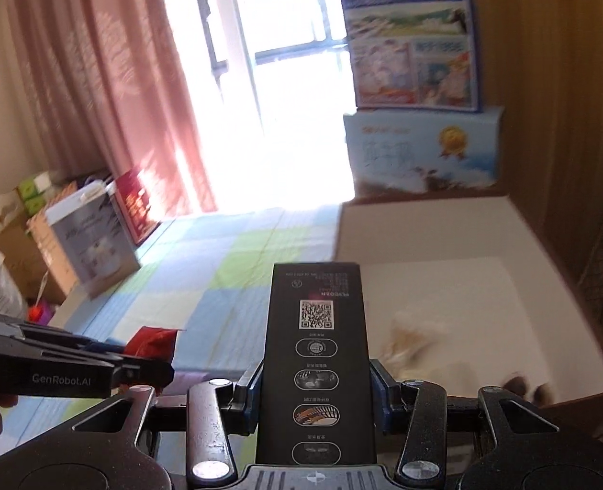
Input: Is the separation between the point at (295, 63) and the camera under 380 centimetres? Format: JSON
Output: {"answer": true}
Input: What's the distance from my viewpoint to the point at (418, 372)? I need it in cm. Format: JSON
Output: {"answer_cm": 35.4}
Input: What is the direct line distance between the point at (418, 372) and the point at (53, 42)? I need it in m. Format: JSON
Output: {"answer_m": 2.069}
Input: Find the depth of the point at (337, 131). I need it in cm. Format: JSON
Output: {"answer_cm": 170.7}
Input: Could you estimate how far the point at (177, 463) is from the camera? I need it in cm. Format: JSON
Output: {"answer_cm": 31.9}
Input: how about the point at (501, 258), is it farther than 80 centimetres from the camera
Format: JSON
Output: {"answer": false}
